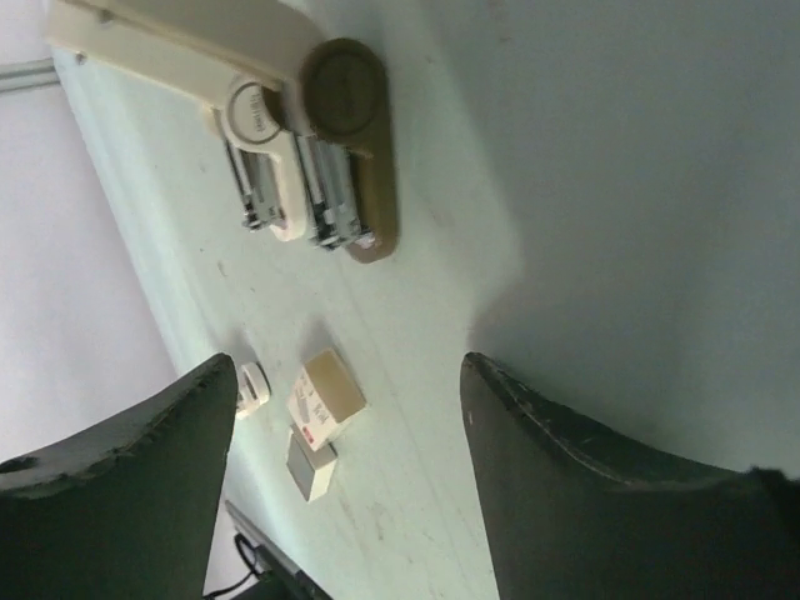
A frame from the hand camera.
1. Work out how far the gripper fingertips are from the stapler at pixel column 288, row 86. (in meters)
0.07 m
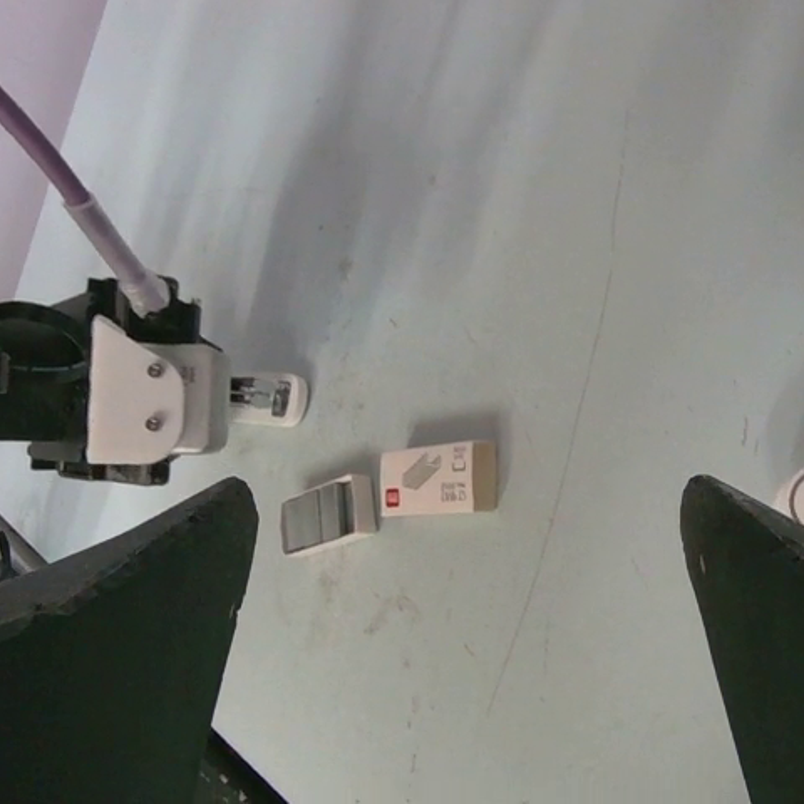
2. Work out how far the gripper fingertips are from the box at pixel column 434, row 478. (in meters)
0.16 m
